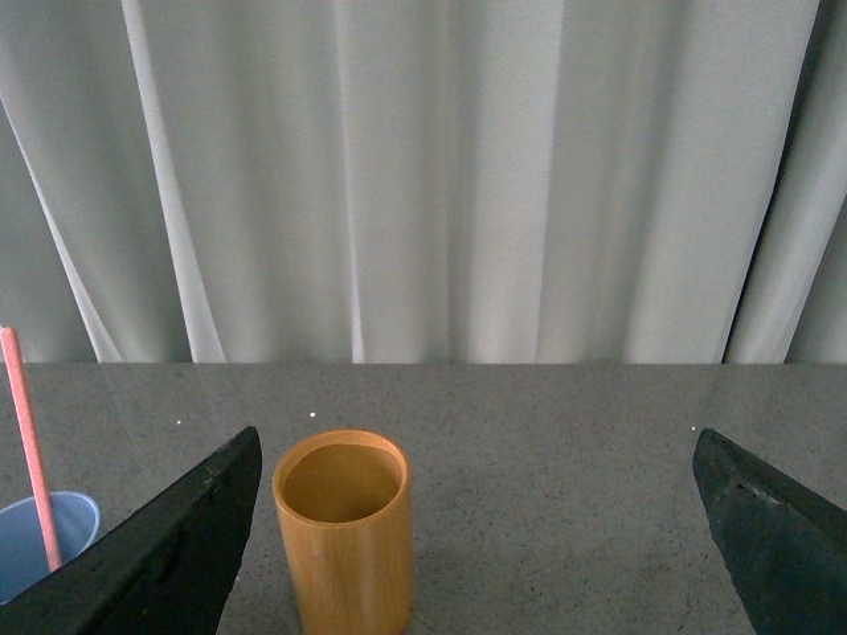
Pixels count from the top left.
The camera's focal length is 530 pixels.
From the hand camera, give the blue cup's vertical offset from the gripper centerline. [millimetres] 212 mm down.
i need the depth for the blue cup
[millimetres] Approx. 330 mm.
Looking at the image, how far left or right of the fingertips is the blue cup, in millimetres? 254 mm to the left.
Which direction, left or right, aligns the end effector with the holder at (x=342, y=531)? Left.
Along the approach vector, what's the offset from the TCP to the holder, in millimetres? Approx. 108 mm.
